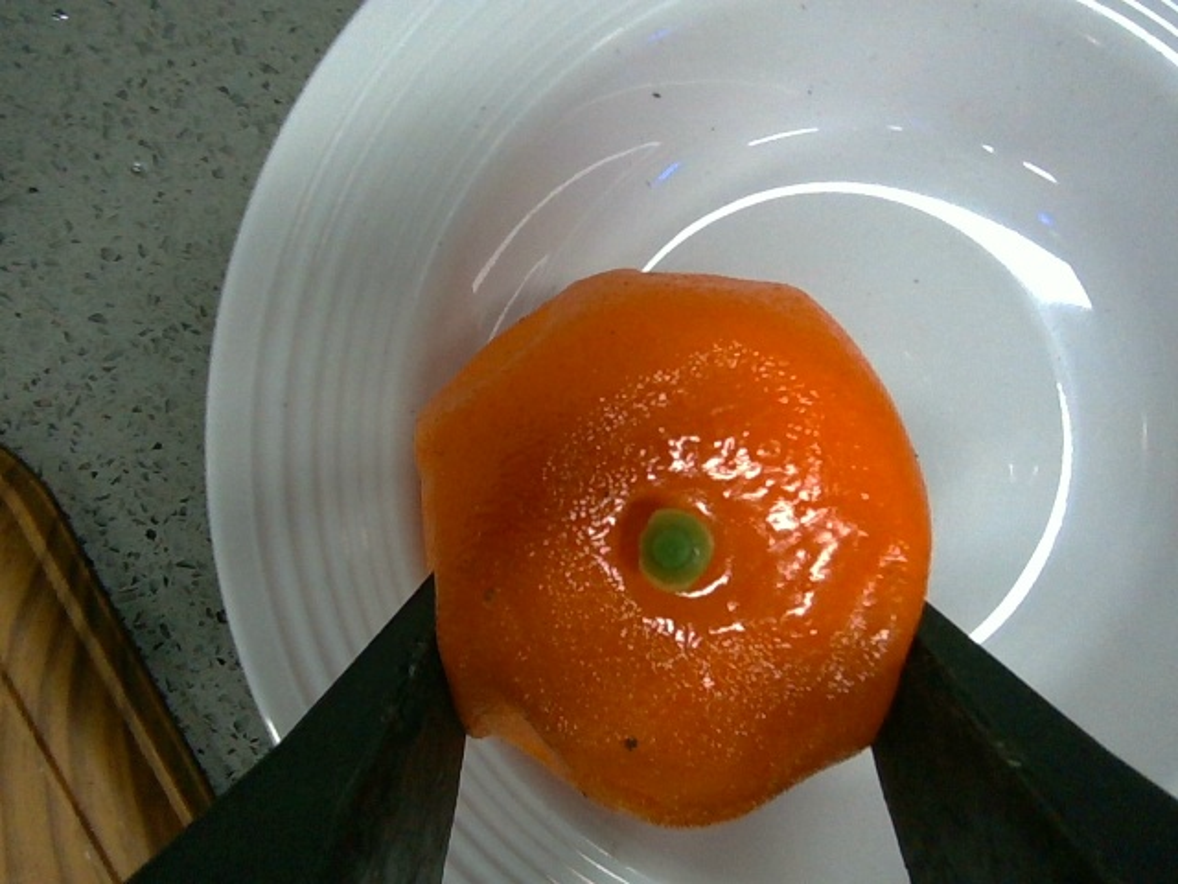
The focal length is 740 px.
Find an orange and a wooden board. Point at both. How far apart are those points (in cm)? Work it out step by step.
Orange: at (676, 507), depth ≈ 7.6 cm
Wooden board: at (103, 781), depth ≈ 13.3 cm
Offset in the image plane ≈ 11.2 cm
Depth offset = 13.3 - 7.6 = 5.7 cm
Total distance = sqrt(offset in the image plane^2 + depth offset^2) = sqrt(11.2^2 + 5.7^2) = 12.6 cm
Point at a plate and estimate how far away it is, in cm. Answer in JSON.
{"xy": [954, 170], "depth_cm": 13.7}
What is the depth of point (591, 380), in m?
0.080
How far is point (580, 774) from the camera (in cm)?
7.9
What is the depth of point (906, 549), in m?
0.080
